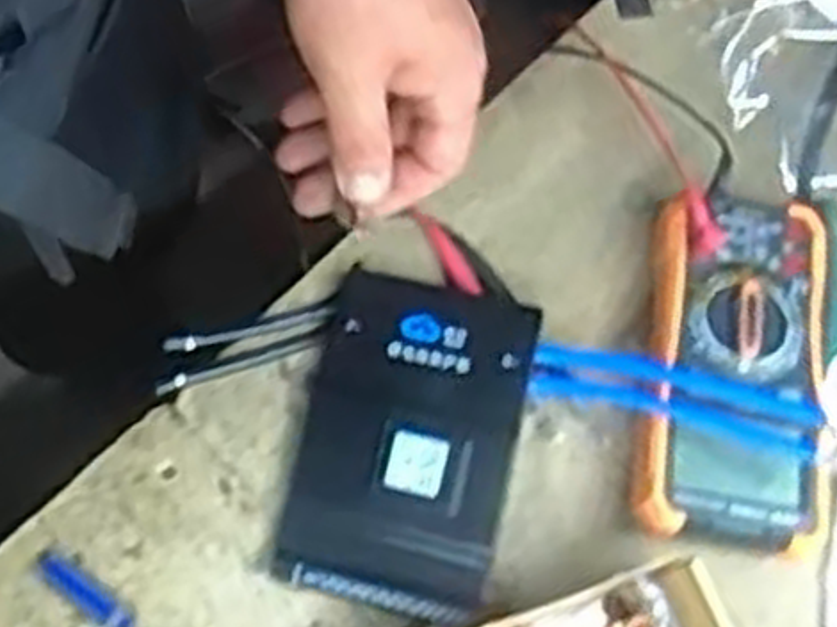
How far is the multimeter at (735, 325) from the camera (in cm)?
64.9
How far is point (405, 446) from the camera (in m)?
0.637
